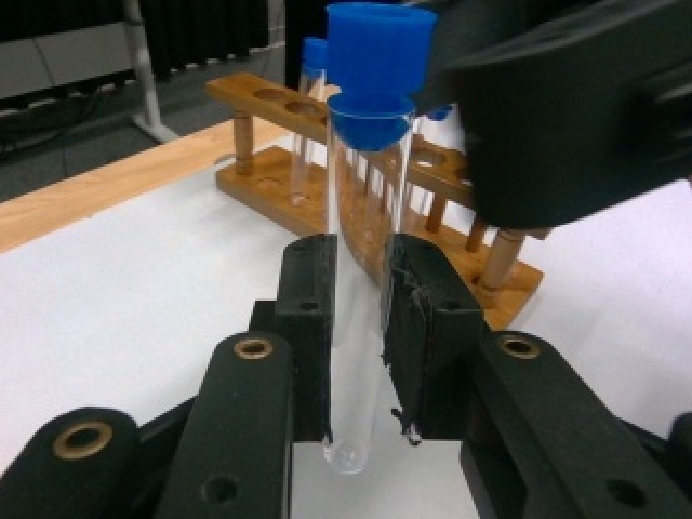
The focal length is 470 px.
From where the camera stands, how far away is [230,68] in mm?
2343

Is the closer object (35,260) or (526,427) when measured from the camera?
(526,427)

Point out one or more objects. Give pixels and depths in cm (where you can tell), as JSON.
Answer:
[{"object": "blue cap", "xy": [377, 65], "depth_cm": 6.0}, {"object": "wooden rack", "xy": [504, 260], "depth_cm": 25.3}, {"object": "clear test tube", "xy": [360, 269]}]

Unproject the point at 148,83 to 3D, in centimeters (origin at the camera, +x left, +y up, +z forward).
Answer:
(70.4, 62.6, 161.8)

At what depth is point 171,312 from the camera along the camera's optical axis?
0.885 ft

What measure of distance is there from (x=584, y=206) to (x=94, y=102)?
224.4 cm

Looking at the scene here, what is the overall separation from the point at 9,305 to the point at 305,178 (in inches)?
8.29

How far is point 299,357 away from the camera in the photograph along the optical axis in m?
0.08

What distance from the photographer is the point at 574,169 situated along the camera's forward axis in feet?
0.20

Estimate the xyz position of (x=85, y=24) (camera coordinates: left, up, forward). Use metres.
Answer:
(1.002, 0.902, 1.727)

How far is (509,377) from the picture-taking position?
0.213 feet

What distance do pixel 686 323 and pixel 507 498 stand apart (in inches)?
11.81

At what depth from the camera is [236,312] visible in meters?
0.27

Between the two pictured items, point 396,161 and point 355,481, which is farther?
point 355,481

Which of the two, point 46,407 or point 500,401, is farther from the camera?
point 46,407

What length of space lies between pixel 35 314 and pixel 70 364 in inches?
1.86

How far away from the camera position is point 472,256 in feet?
1.01

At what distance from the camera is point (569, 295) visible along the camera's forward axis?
310mm
